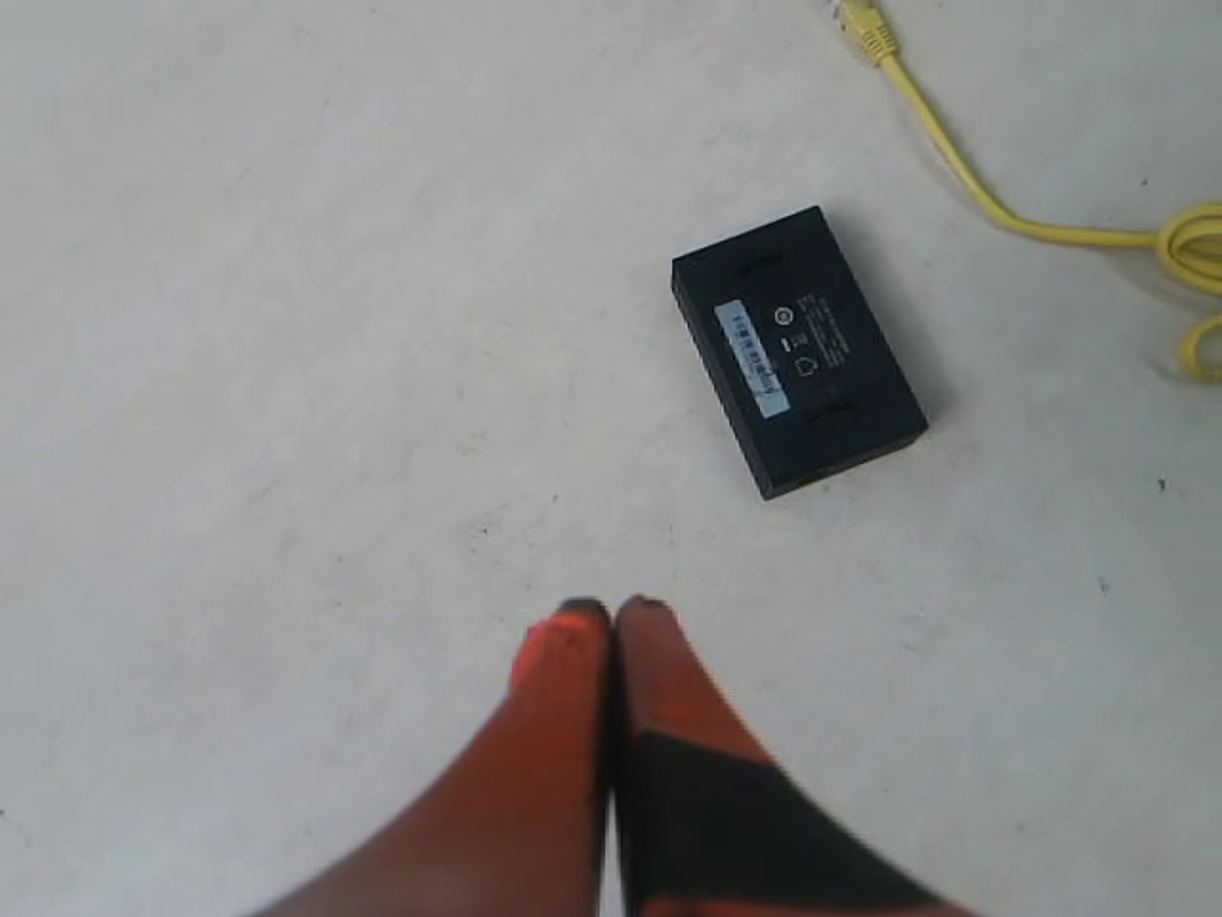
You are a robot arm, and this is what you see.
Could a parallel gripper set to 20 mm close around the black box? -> no
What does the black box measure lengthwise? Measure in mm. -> approx. 82 mm
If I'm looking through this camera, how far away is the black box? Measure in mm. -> approx. 287 mm
